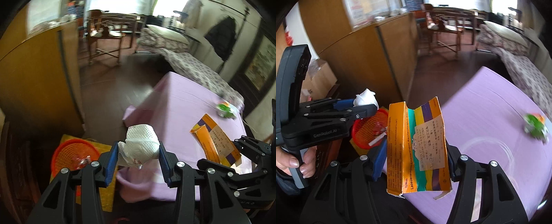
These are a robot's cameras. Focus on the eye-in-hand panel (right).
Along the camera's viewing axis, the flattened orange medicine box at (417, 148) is 109mm out.
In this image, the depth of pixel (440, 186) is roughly 76mm.
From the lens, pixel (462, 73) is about 1092mm away.
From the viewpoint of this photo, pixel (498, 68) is 1071mm away.
